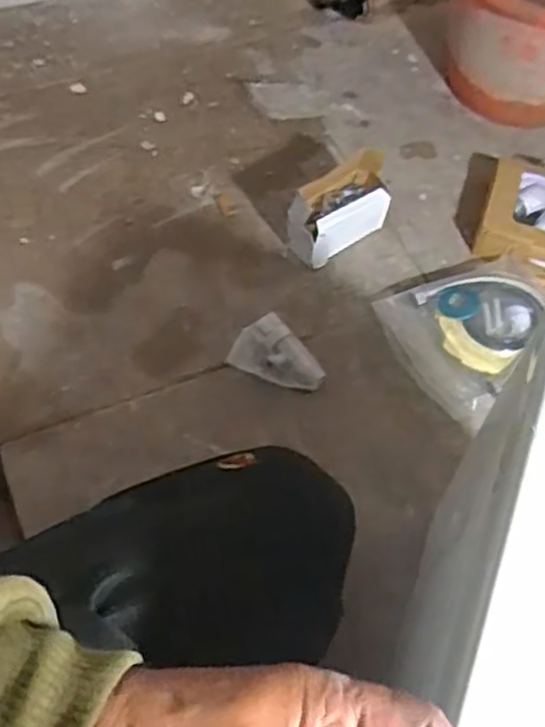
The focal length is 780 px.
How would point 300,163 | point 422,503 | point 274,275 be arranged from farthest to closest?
point 300,163
point 274,275
point 422,503

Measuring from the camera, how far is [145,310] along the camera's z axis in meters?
0.86

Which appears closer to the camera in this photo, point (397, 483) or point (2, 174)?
point (397, 483)

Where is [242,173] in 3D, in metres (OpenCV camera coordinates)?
(-0.037, -0.236, 0.980)

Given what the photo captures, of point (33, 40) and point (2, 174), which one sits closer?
point (2, 174)

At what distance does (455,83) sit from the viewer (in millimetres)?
1062

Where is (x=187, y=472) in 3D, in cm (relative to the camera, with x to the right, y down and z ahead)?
(-6.5, 8.5, 59.9)

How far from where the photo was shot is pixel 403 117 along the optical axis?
104.0cm

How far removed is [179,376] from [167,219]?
0.714 ft

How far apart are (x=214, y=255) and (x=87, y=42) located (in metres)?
0.41

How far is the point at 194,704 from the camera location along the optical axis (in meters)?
0.25

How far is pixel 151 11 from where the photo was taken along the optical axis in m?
1.13

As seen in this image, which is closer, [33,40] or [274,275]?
[274,275]

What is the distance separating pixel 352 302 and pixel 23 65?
571mm

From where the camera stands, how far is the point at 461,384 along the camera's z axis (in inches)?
31.66

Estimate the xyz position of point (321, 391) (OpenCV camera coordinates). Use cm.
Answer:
(5.2, 2.9, 80.7)

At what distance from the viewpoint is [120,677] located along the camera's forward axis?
0.833ft

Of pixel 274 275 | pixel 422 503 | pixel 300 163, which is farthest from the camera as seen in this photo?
pixel 300 163

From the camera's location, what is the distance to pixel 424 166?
1000 millimetres

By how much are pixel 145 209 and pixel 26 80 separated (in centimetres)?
28.6

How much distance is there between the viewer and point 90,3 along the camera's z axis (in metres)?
1.16

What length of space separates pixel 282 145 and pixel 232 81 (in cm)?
14.2

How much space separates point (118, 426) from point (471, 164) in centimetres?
56.1
